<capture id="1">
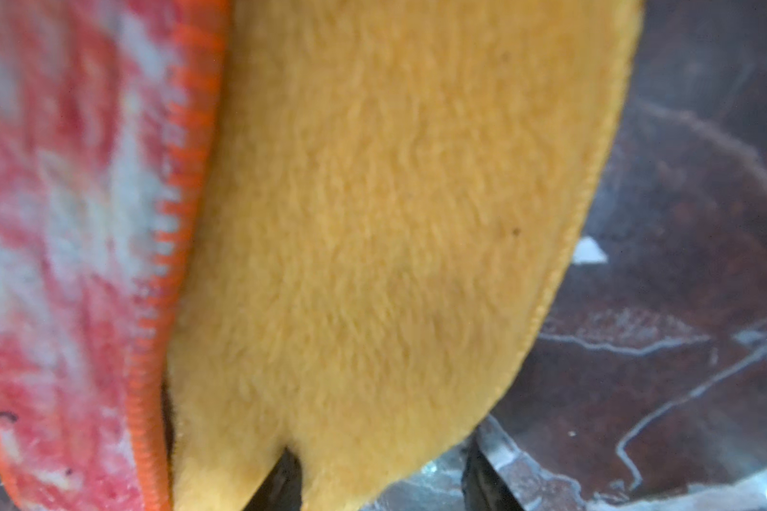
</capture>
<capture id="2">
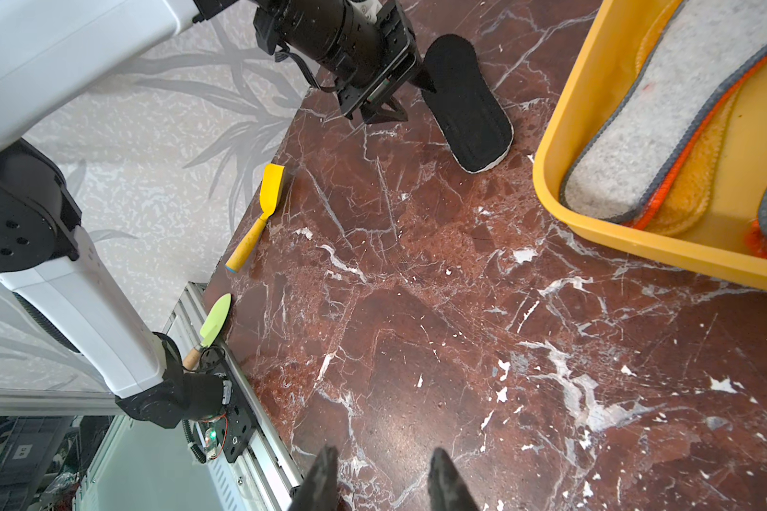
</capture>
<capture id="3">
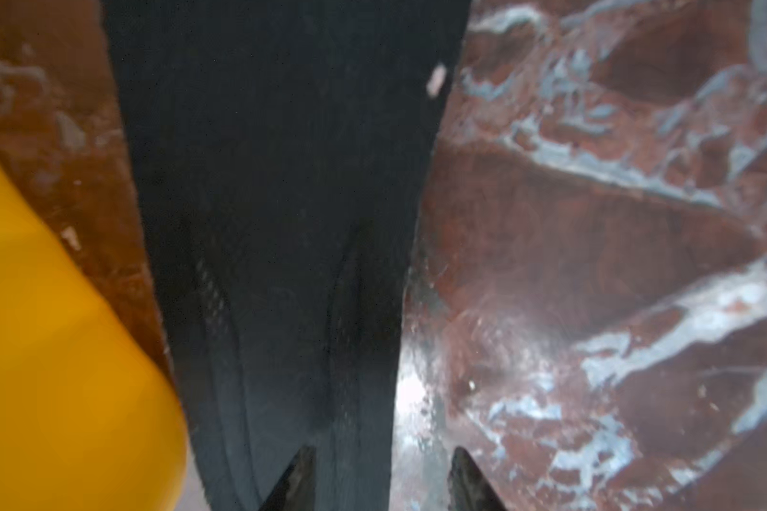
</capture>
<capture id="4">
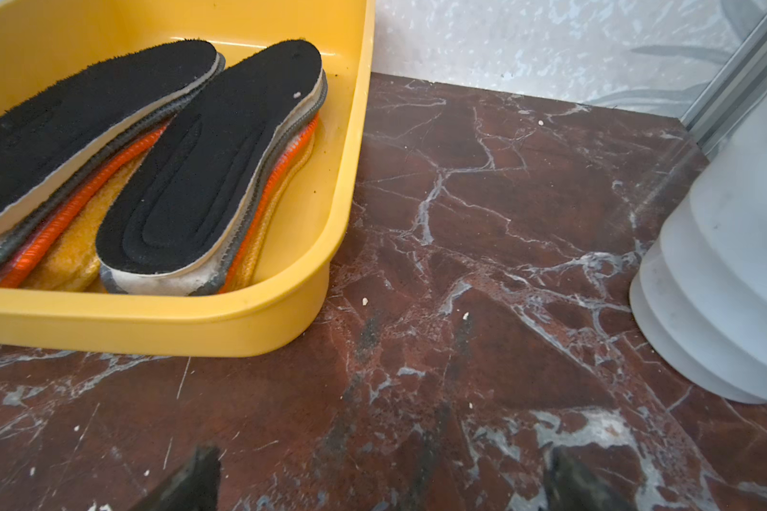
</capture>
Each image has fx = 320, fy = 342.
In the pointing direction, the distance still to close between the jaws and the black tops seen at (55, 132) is 147 millimetres.
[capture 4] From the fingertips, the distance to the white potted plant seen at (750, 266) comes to 168 millimetres.
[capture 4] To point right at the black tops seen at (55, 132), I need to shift 197 millimetres to the left and 74 millimetres up.
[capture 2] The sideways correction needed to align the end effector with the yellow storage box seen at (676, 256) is 179 millimetres to the right.
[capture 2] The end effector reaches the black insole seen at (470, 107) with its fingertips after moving 107 millimetres to the right, 84 millimetres up and 369 millimetres forward.
